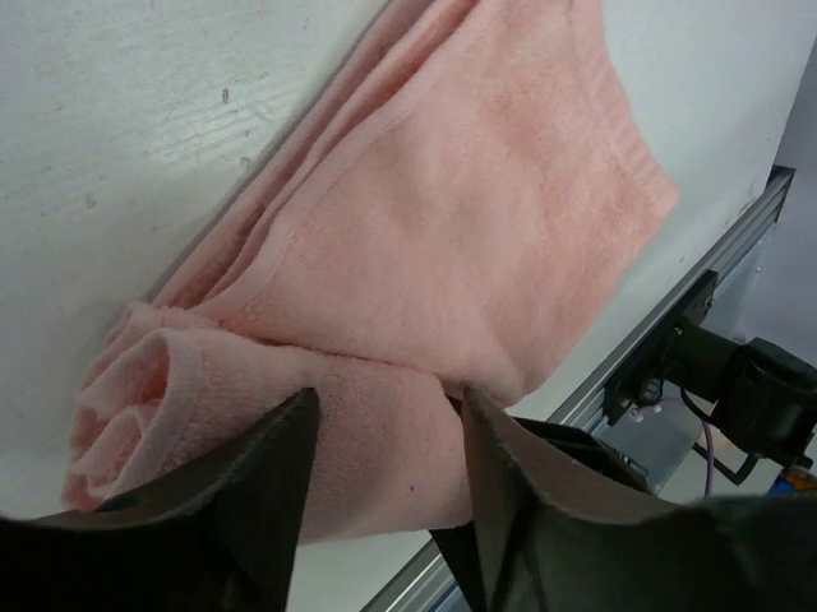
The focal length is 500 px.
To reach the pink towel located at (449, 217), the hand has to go right.
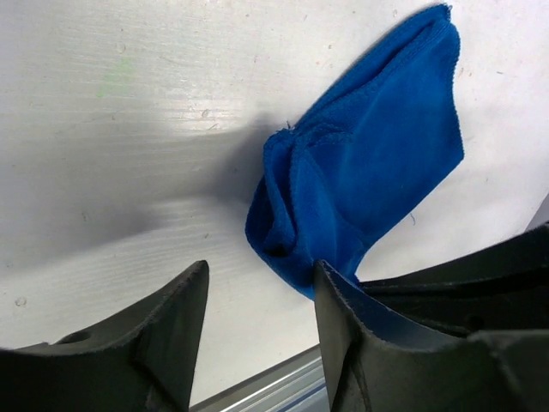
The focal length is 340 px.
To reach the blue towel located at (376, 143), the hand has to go right.
